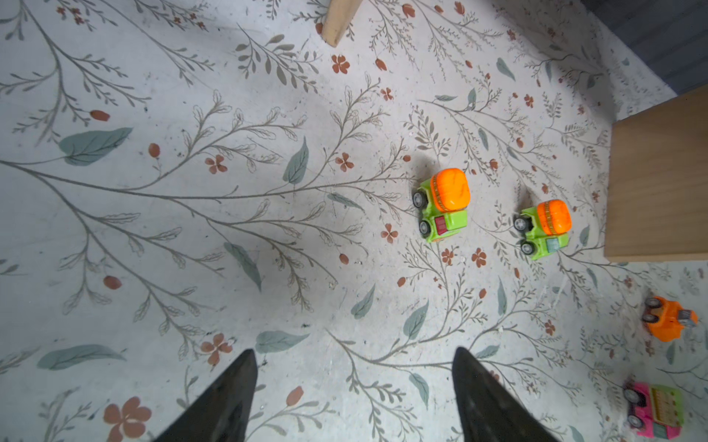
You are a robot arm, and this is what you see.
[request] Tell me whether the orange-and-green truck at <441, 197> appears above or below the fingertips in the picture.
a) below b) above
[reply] b
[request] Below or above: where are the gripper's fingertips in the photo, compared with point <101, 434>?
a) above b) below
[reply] a
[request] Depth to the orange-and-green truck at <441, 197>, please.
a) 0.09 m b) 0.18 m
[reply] b
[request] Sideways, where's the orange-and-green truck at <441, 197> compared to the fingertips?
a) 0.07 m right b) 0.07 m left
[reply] a
